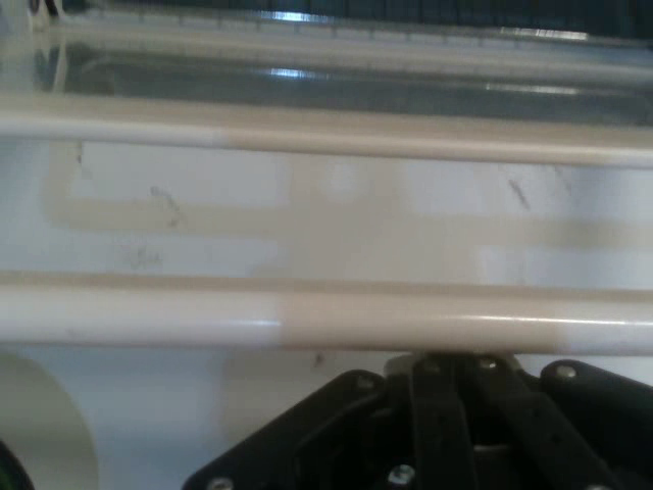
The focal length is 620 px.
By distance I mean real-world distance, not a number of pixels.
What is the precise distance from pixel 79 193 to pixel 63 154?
0.094ft

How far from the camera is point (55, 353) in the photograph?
314 mm

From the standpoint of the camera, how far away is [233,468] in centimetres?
10.3

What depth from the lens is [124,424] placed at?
303 millimetres

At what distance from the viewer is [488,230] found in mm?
372

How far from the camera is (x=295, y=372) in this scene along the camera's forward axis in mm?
322

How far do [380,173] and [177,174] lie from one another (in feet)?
0.405

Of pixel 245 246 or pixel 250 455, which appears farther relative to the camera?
pixel 245 246

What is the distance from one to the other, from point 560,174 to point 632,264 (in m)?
0.070

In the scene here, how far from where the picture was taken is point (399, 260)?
1.170 ft

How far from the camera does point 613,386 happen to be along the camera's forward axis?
0.130 m

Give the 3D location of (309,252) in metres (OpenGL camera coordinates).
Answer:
(-0.010, -0.005, -0.355)

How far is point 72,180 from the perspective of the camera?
0.360 metres

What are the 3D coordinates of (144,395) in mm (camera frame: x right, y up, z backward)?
(-91, -76, -310)

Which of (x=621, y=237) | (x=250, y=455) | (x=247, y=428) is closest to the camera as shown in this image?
(x=250, y=455)

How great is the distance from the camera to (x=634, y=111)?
404 millimetres

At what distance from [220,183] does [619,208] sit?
0.247 metres

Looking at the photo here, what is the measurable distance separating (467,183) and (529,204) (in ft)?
0.129

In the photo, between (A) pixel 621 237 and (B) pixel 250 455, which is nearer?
(B) pixel 250 455

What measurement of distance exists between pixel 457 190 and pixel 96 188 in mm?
216

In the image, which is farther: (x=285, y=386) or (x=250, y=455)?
(x=285, y=386)

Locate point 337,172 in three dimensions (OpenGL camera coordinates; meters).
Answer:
(0.006, 0.045, -0.381)

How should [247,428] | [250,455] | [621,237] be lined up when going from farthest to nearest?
[621,237], [247,428], [250,455]
